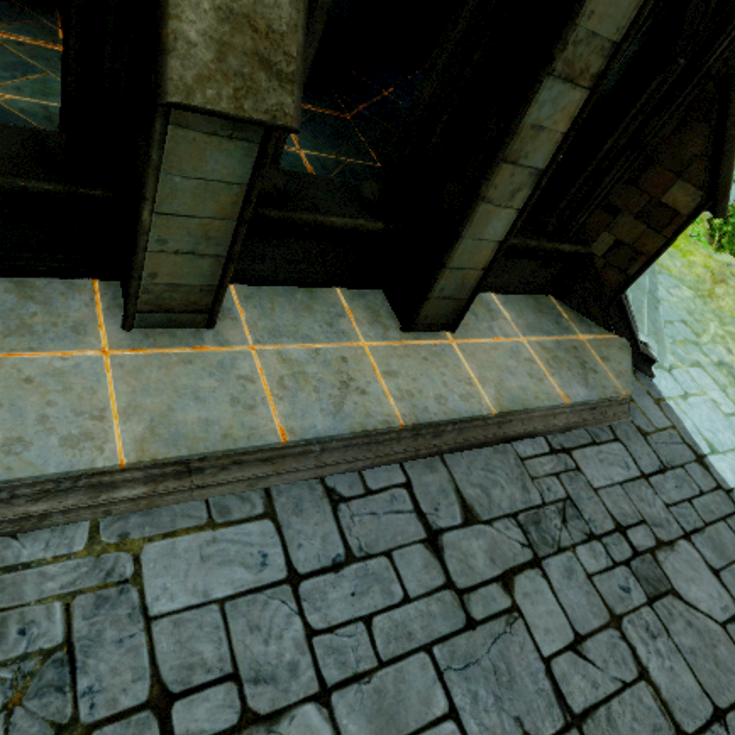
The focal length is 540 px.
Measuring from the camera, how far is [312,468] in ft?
14.4

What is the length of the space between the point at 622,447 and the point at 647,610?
1927 mm

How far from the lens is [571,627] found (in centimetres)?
449

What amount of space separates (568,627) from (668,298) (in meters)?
7.43

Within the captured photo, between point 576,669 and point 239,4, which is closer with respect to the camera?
point 239,4

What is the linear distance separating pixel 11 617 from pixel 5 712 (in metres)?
0.46

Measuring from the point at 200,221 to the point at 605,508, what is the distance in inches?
185

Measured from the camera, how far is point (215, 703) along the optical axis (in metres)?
3.21

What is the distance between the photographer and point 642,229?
651 cm

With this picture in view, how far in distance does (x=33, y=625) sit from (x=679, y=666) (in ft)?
16.1

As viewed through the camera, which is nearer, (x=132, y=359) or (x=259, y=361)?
(x=132, y=359)

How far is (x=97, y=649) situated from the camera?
10.3 ft

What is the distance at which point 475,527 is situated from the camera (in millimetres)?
4739

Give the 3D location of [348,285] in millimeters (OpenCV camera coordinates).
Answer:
(-196, -874, 5651)

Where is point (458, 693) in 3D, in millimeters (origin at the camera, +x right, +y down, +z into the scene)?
(625, 2213, 3790)

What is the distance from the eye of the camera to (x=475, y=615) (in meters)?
4.21

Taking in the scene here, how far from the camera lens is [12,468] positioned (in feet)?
10.8

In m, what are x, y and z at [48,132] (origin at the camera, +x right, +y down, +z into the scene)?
(-2.33, -1.73, 3.95)

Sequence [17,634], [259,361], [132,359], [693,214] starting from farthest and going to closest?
[693,214]
[259,361]
[132,359]
[17,634]

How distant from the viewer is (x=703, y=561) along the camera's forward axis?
565cm

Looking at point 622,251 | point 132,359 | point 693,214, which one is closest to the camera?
point 132,359

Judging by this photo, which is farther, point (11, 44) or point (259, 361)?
point (11, 44)

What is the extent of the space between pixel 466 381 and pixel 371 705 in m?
2.95
